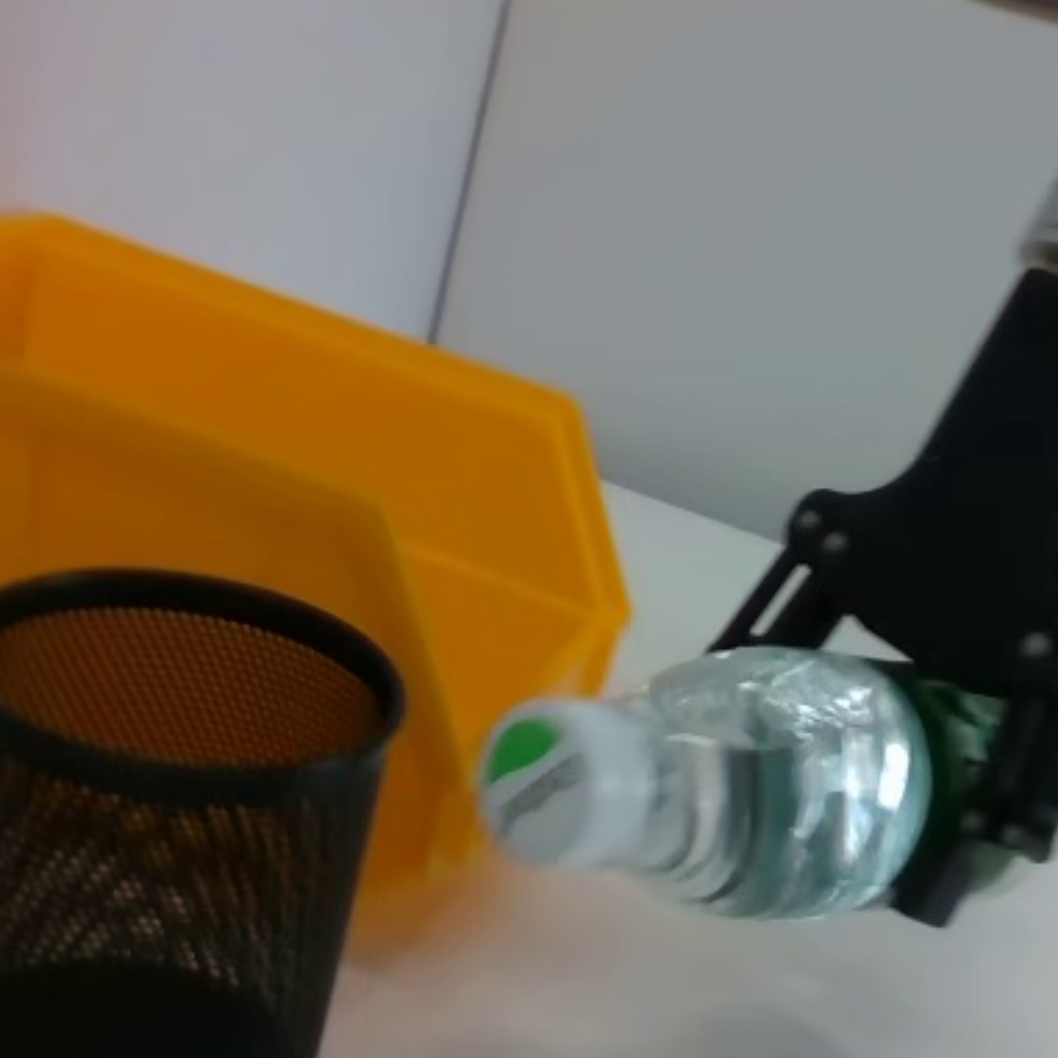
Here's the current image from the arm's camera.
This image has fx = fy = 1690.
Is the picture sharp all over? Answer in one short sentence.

No, parts of it are blurry, including the orange bin.

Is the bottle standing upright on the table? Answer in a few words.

No, it's tipped sideways.

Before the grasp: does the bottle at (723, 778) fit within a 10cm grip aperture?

yes

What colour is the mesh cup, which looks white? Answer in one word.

Black

